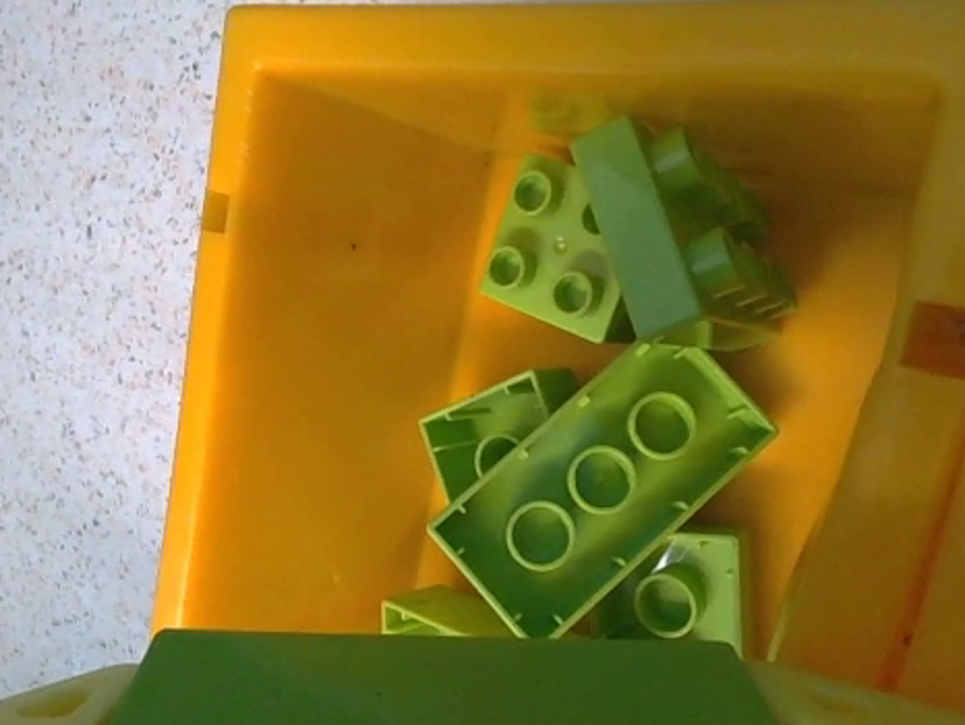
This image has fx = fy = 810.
**Question:** Would a 3 inches slot accommodate the lime green lego located at (587, 498) widthwise?
**Answer:** yes

**Question:** Depth reading at the green brick located at (549, 270)? Answer in inches. Digits only.
**Answer:** 7

